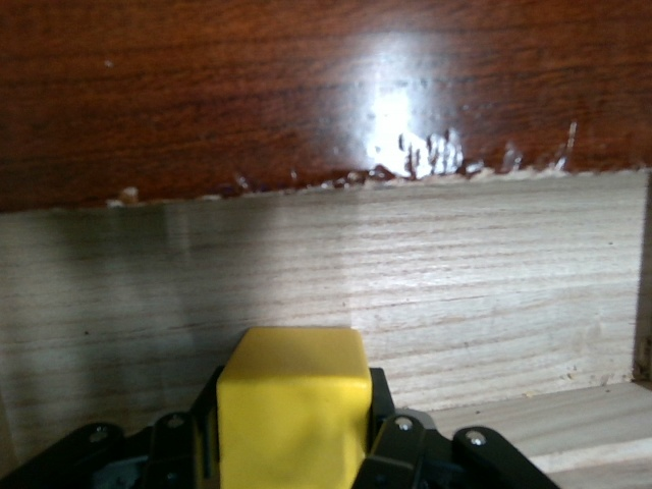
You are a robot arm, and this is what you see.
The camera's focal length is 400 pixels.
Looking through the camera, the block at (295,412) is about 133 millimetres away.
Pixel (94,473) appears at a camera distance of 100 millimetres.
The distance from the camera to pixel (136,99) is 75 millimetres.
